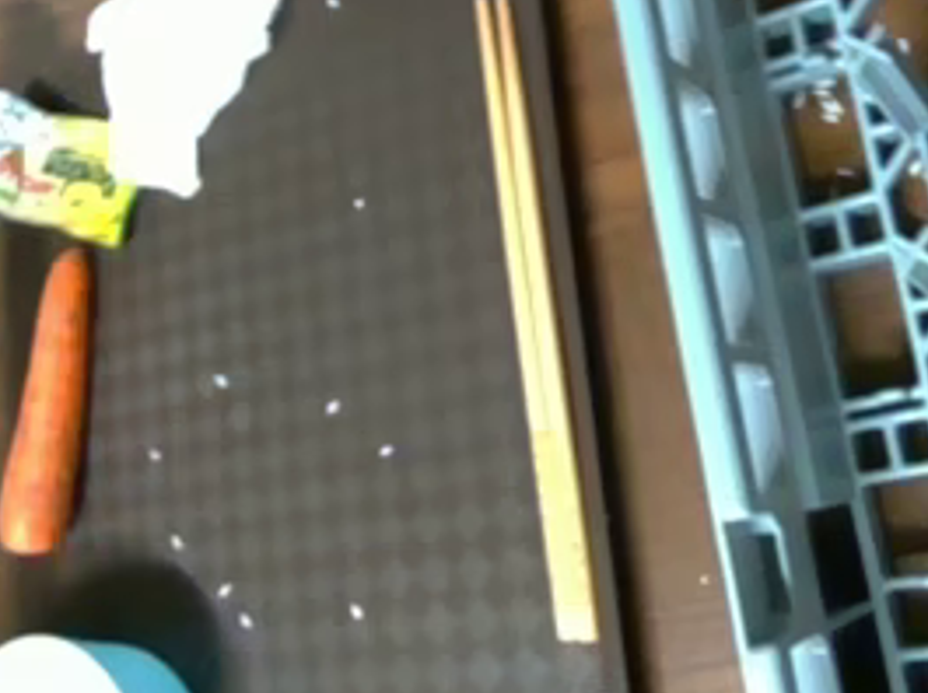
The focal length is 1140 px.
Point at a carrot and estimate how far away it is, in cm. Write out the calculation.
Pixel: (54, 397)
Edge pixels: (27, 555), (77, 251)
Size in pixels = √((77 - 27)² + (555 - 251)²) = 308 px
True size ≈ 13.6 cm
Distance = focal length · true size / size in pixels = 1140 · 13.6 / 308 = 50.3 cm
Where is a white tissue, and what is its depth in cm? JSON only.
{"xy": [180, 29], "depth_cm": 48.9}
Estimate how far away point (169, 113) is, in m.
0.502
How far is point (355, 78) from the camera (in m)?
0.466
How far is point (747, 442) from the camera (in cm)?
28.0
